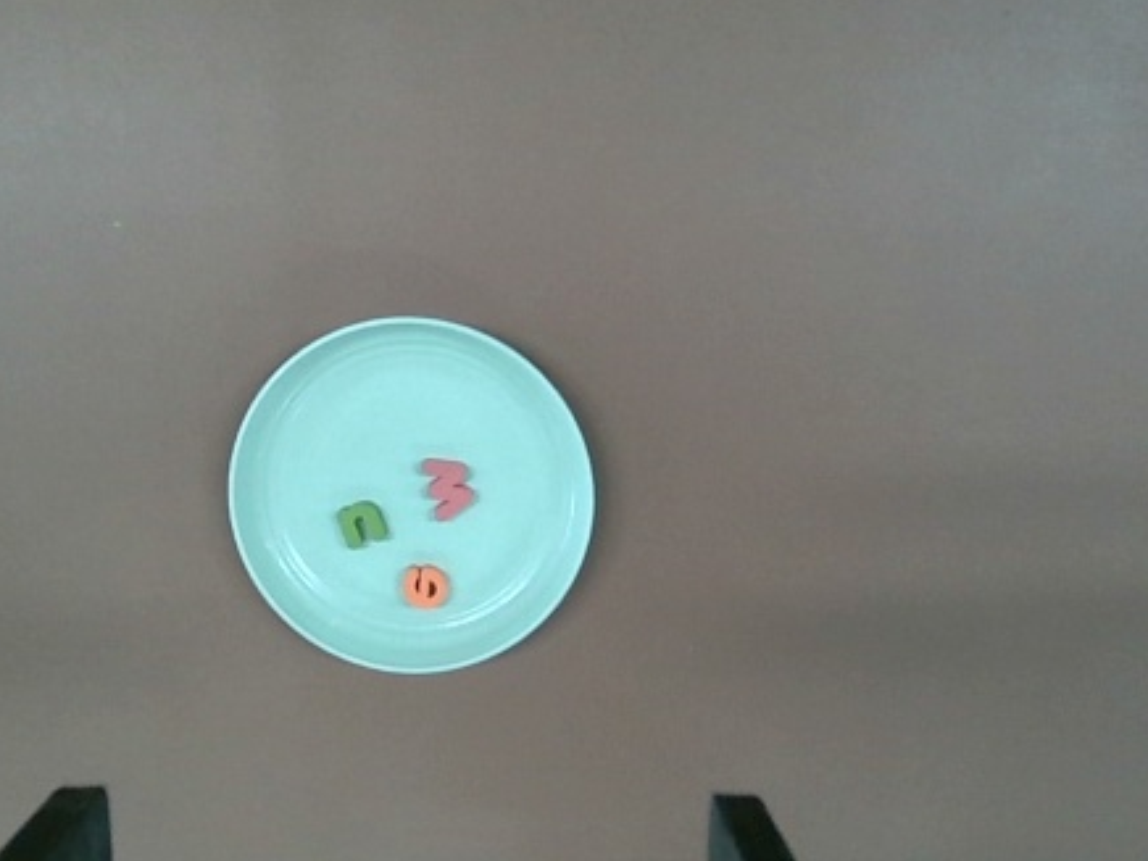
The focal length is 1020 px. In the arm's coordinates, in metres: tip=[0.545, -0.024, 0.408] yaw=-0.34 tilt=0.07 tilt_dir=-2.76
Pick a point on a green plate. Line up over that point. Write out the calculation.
Green plate: at (312, 443)
Going straight down, the gripper lands at: (497, 436)
Error right in the picture ≈ -0.103 m
Error up in the picture ≈ -0.003 m
Picture right, in the arm's axes = (cos(yaw), sin(yaw)) = (cos(-0.34), sin(-0.34)) = (0.943, -0.333)
Picture up, in the arm's axes = (-sin(yaw), cos(yaw)) = (0.333, 0.943)
Move = error right × picture right + error up × picture up = -0.103 × (0.943, -0.333) + (-0.003) × (0.333, 0.943) = (-0.098, 0.031) m
New position = tip + move = (0.545, -0.024) + (-0.098, 0.031) = (0.447, 0.007) m
Length of the move = √((-0.098)² + 0.031²) = 0.103 m
Lined up before the move (within 0.02 m)? 0.103 ≥ 0.02, so no
